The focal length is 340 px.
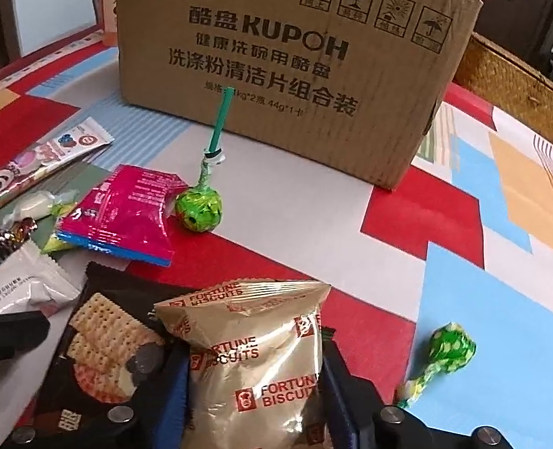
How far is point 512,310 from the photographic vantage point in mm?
190

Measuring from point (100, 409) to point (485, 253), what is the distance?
258 millimetres

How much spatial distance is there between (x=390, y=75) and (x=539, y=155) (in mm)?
391

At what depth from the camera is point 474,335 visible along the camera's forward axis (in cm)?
17.2

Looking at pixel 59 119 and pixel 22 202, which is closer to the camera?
pixel 22 202

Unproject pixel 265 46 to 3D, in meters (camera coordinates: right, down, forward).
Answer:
(-0.006, -0.111, 0.192)

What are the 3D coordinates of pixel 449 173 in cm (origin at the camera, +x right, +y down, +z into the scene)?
(15.7, -4.9, 28.1)

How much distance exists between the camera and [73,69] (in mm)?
313

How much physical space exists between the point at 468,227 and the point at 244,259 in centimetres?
17.7

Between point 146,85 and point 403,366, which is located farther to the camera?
point 146,85

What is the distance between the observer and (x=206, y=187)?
0.177 meters

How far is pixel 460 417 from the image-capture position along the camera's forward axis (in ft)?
0.450

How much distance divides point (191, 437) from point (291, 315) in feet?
0.168

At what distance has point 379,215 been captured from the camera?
0.223 meters

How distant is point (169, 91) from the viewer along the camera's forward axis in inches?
9.40

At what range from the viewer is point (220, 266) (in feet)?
0.572

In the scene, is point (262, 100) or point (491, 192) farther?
point (491, 192)

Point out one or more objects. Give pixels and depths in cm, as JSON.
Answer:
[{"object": "basket", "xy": [522, 93], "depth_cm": 43.3}]
